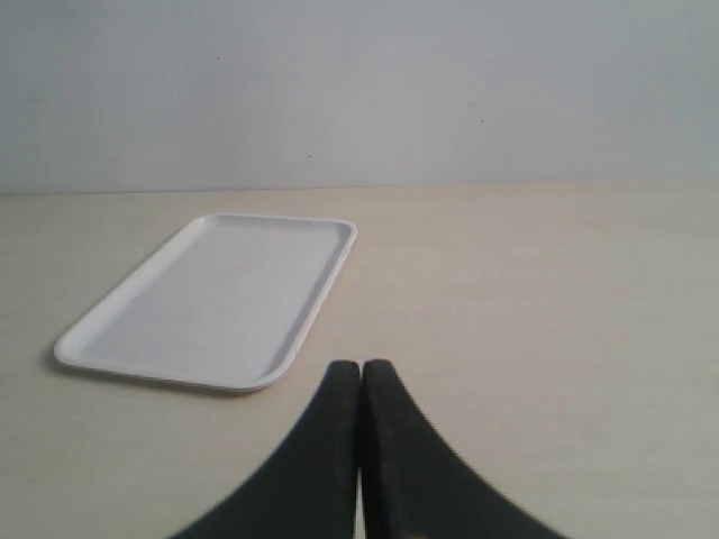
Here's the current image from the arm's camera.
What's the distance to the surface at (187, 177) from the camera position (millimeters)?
around 700 millimeters

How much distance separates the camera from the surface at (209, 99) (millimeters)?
around 640 millimeters

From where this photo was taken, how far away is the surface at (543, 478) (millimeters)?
around 320 millimeters

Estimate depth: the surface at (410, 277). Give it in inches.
around 20.0 inches

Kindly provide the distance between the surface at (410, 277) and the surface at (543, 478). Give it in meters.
around 0.222 meters

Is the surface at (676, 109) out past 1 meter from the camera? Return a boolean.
false

